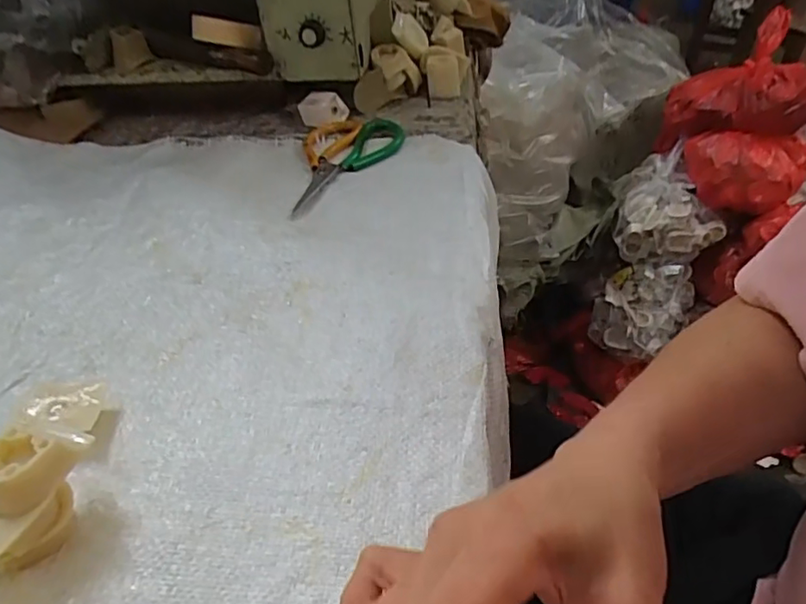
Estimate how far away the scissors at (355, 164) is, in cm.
56.2
